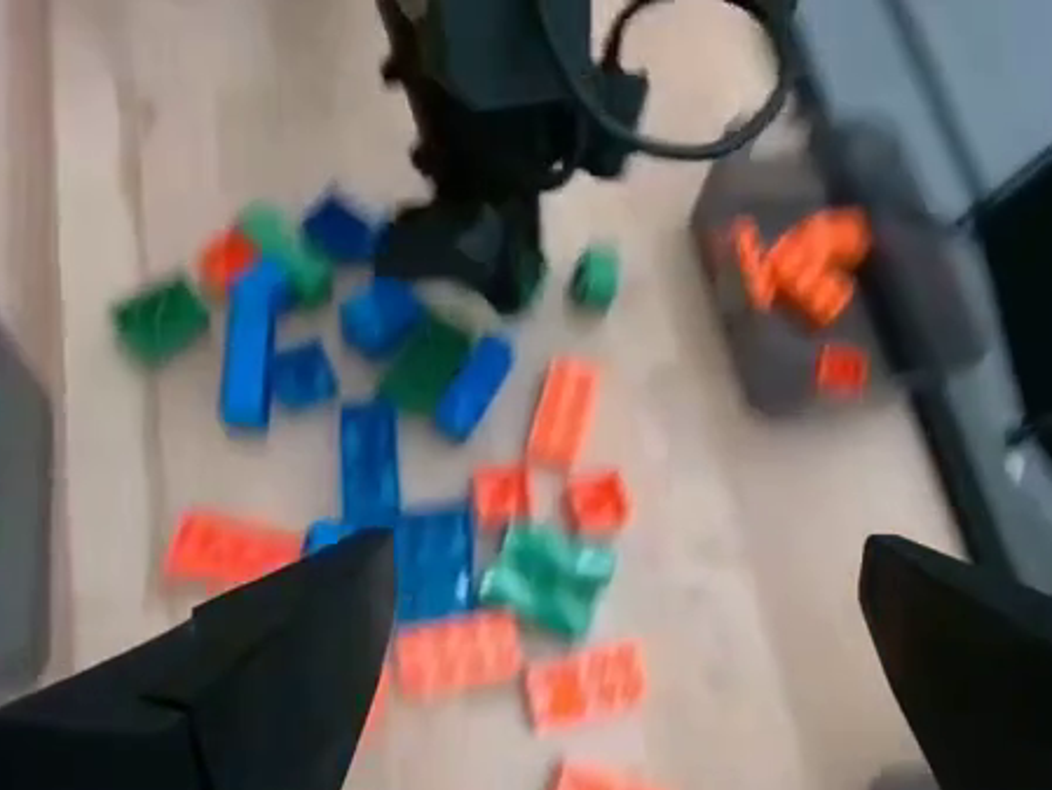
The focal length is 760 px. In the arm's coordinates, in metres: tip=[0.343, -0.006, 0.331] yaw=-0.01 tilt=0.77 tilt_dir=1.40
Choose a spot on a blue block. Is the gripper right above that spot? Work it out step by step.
Blue block: at (476, 385)
Spot straight below the gripper: (489, 692)
Error right in the image ≈ -0.017 m
Error up in the image ≈ 0.169 m
Image right, in the arm's axes = (cos(yaw), sin(yaw)) = (cos(-0.01), sin(-0.01)) = (1.000, -0.010)
Image up, in the arm's axes = (-sin(yaw), cos(yaw)) = (0.010, 1.000)
Move = error right × image right + error up × image up = -0.017 × (1.000, -0.010) + 0.169 × (0.010, 1.000) = (-0.015, 0.169) m
Target = tip + move = (0.343, -0.006) + (-0.015, 0.169) = (0.328, 0.163) m
Distance to move = √((-0.015)² + 0.169²) = 0.170 m
Lined up (within 0.02 m)? 0.170 ≥ 0.02, so no
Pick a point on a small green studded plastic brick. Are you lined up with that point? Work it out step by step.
Small green studded plastic brick: at (165, 315)
Spot straight below the gripper: (489, 692)
Error right in the image ≈ -0.197 m
Error up in the image ≈ 0.199 m
Image right, in the arm's axes = (cos(yaw), sin(yaw)) = (cos(-0.01), sin(-0.01)) = (1.000, -0.010)
Image up, in the arm's axes = (-sin(yaw), cos(yaw)) = (0.010, 1.000)
Move = error right × image right + error up × image up = -0.197 × (1.000, -0.010) + 0.199 × (0.010, 1.000) = (-0.195, 0.201) m
Target = tip + move = (0.343, -0.006) + (-0.195, 0.201) = (0.148, 0.195) m
Distance to move = √((-0.195)² + 0.201²) = 0.280 m
Lined up (within 0.02 m)? 0.280 ≥ 0.02, so no
